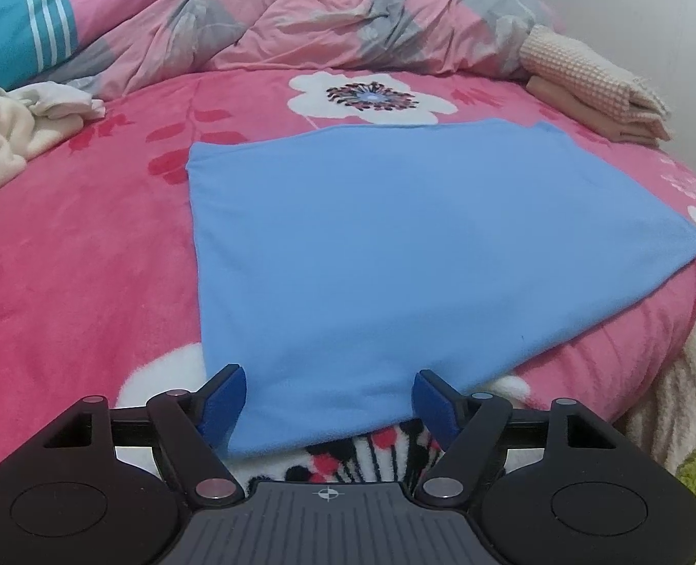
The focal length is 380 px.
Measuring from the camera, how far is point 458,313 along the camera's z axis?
0.633 ft

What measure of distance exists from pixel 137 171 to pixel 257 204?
147 mm

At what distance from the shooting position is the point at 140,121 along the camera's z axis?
15.96 inches

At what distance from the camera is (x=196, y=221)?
0.777 ft

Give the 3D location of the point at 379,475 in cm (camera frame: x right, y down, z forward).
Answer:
(1.3, 7.5, 13.7)

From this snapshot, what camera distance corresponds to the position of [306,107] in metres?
0.45

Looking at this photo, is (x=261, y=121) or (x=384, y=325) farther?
(x=261, y=121)

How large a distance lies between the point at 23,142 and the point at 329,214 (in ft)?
1.38

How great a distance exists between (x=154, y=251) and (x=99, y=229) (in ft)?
0.20

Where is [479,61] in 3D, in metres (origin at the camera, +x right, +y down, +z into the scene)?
(0.272, -0.448, 0.655)

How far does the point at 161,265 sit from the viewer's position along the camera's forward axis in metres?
0.21

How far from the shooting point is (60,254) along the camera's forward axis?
0.686 feet

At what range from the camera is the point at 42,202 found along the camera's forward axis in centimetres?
26.1

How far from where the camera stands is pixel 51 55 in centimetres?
38.8

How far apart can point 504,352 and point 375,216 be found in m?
0.12

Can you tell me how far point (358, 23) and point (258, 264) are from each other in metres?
0.59

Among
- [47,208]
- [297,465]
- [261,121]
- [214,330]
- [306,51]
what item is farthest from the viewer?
[306,51]

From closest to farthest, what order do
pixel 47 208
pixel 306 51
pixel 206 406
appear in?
1. pixel 206 406
2. pixel 47 208
3. pixel 306 51

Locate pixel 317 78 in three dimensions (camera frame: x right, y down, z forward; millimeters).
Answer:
(-46, -322, 544)

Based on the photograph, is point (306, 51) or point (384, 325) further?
point (306, 51)

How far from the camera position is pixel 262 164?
298mm

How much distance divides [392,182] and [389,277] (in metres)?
0.11

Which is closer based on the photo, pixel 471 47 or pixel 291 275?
pixel 291 275
